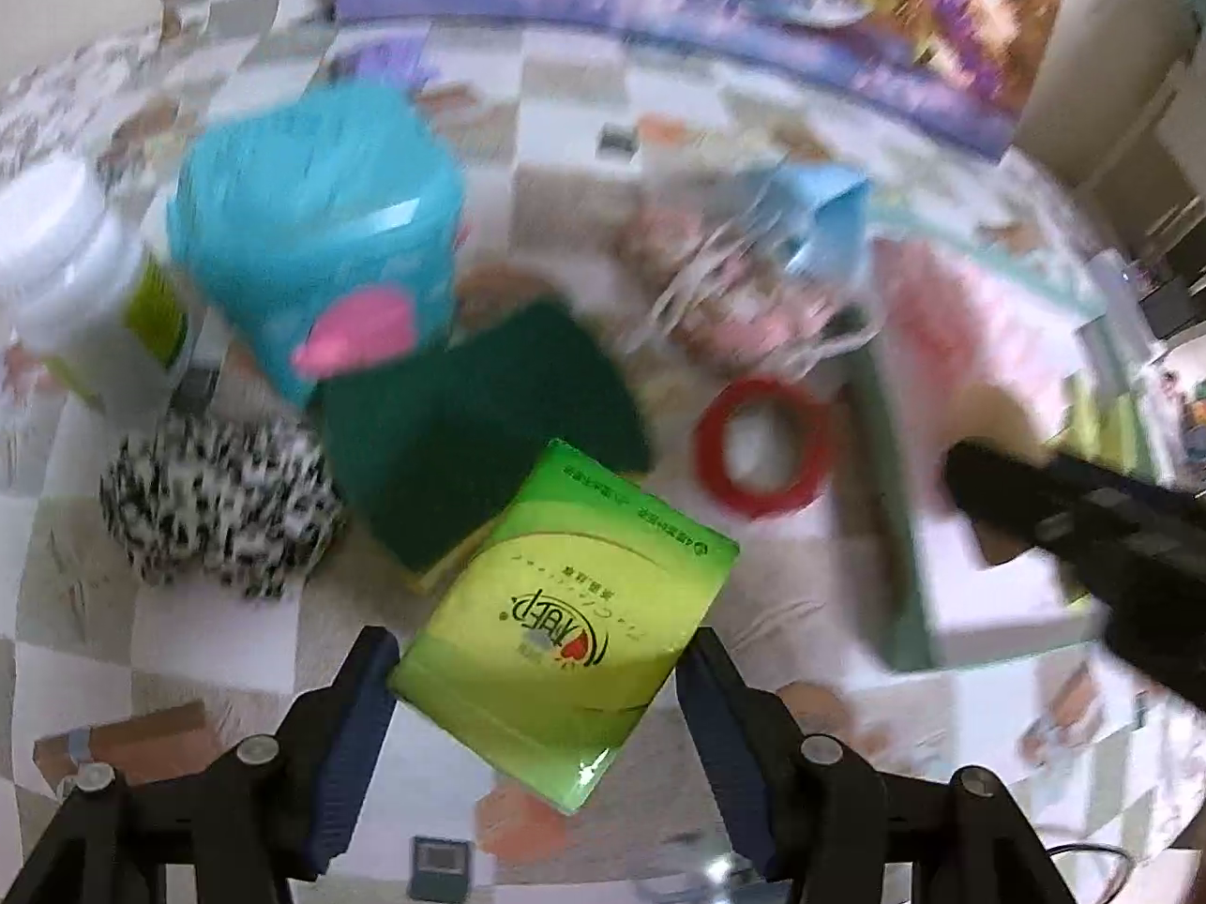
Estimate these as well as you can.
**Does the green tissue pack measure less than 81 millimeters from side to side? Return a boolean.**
true

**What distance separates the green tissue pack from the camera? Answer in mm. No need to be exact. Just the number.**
108

